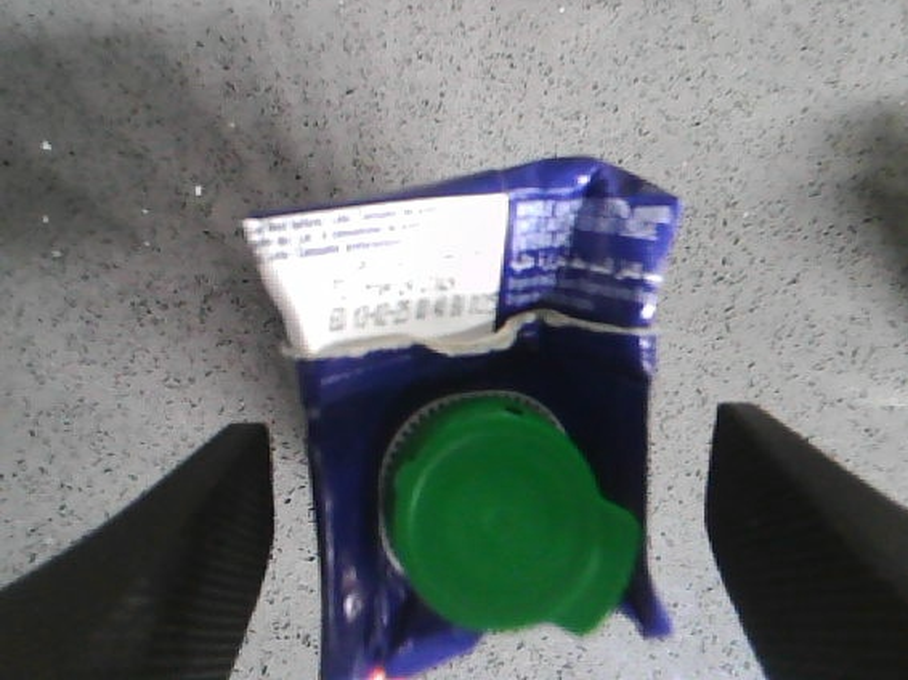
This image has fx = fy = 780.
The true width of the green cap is 1.6 inches.
